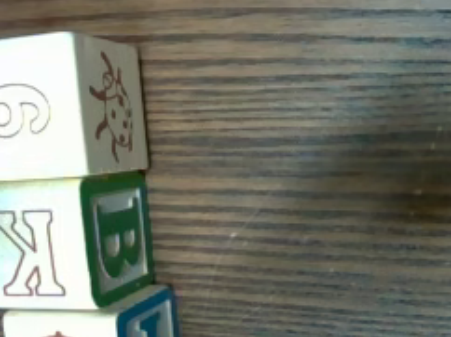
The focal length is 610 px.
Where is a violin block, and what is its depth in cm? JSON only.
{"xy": [51, 82], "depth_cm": 12.7}
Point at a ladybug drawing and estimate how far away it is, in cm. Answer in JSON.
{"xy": [112, 94], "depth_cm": 13.9}
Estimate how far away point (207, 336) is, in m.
0.162
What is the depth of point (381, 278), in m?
0.148
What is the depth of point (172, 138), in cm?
15.5
